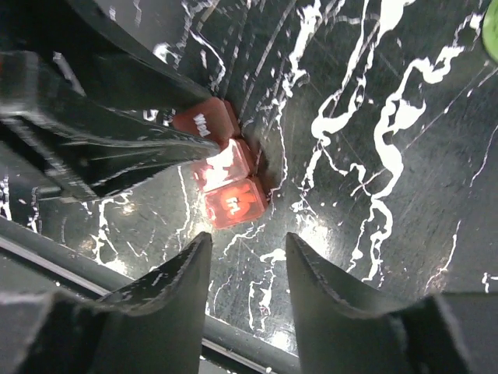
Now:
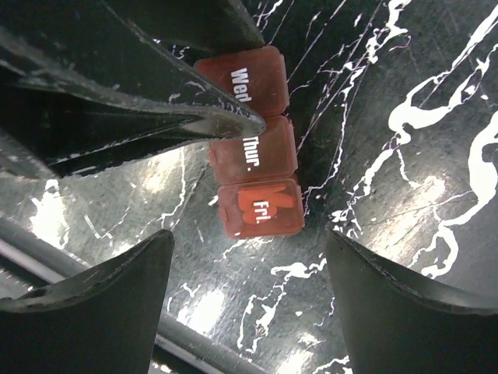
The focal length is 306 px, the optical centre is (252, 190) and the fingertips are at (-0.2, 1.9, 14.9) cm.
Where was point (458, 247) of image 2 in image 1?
[391, 213]
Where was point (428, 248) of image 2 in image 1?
[369, 219]
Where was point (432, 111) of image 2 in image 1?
[339, 118]
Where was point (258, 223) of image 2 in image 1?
[233, 214]
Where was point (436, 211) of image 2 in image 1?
[365, 189]
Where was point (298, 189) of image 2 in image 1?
[257, 187]
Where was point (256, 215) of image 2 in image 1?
[230, 208]
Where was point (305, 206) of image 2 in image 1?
[271, 203]
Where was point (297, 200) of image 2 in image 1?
[257, 194]
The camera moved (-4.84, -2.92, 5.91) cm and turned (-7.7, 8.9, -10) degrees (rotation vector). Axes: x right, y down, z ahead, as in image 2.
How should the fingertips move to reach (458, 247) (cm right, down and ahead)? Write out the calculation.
Match in image 1: (391, 213)
Lens distortion: small
Corrected for the turn = (391, 213) rotated by (7.7, -8.9, 10) degrees = (334, 190)
Parallax in x = 334 − 458 = -124 px
Pixels from centre = 334 − 252 = 82 px
Depth = (focal length × move right − pixels from centre × move ahead) ÷ parallax = (306 × (-4.84) − 82 × 5.91) ÷ (-124) = (-1481.04 − 484.62) ÷ (-124) = -1965.66 ÷ (-124) = 15.9 cm
Right of the camera ≈ 10.9 cm
Down from the camera ≈ 3.0 cm
From the fingertips = (right, down, depth) − fingertips = (10.9, 3.0, 15.9) − (-0.2, 1.9, 14.9) = (11.1, 1.1, 1.0) cm
Between the fingers? no
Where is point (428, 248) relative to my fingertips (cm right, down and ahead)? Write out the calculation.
Match in image 1: (369, 219)
Lens distortion: small
Corrected for the turn = (369, 219) rotated by (7.7, -8.9, 10) degrees = (314, 192)
Parallax in x = 314 − 428 = -114 px
Pixels from centre = 314 − 252 = 62 px
Depth = (focal length × move right − pixels from centre × move ahead) ÷ parallax = (306 × (-4.84) − 62 × 5.91) ÷ (-114) = (-1481.04 − 366.42) ÷ (-114) = -1847.46 ÷ (-114) = 16.2 cm
Right of the camera = (x − centre x) × depth ÷ focal length = (428 − 252) × 16.2 ÷ 306 = 9.3 cm
Down from the camera = (y − centre y) × depth ÷ focal length = (248 − 190) × 16.2 ÷ 306 = 3.1 cm
From the fingertips = (right, down, depth) − fingertips = (9.3, 3.1, 16.2) − (-0.2, 1.9, 14.9) = (9.5, 1.2, 1.3) cm
Between the fingers? no
